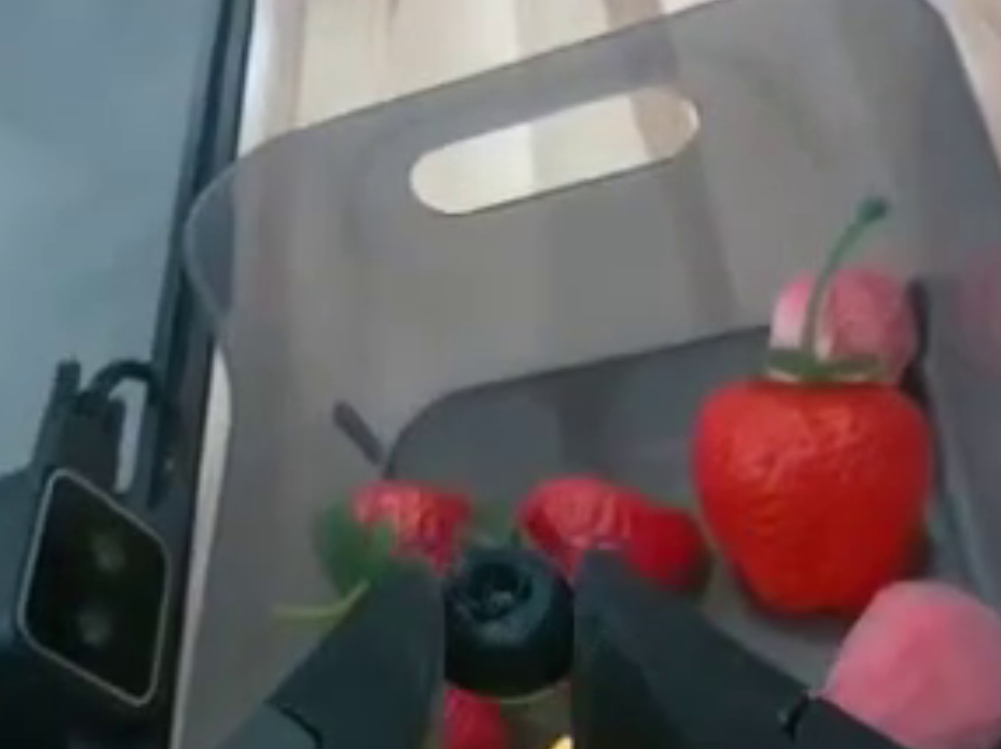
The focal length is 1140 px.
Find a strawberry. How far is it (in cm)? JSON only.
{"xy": [813, 442], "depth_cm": 19.3}
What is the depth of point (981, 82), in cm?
26.7
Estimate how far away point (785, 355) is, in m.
0.205
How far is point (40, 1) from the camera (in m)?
2.494
